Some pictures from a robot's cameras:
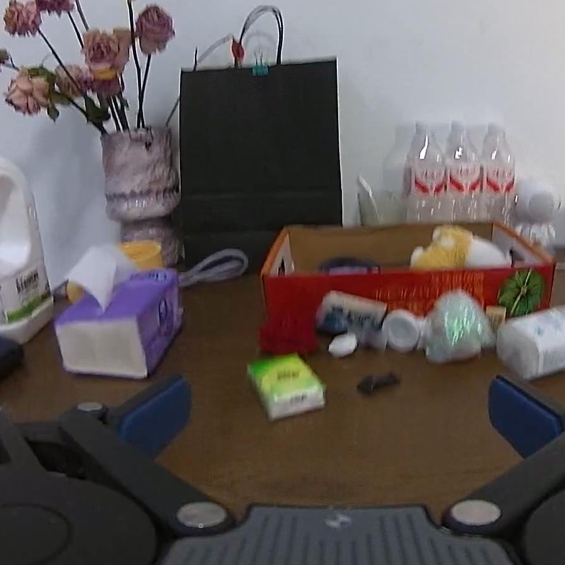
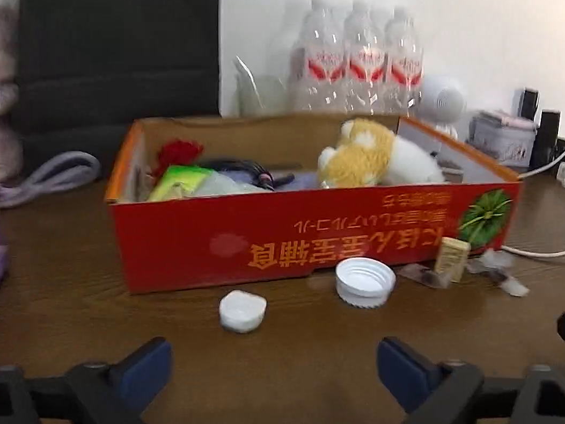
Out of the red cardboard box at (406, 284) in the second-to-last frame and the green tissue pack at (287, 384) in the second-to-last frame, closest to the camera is the green tissue pack.
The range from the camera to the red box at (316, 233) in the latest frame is 277 mm.
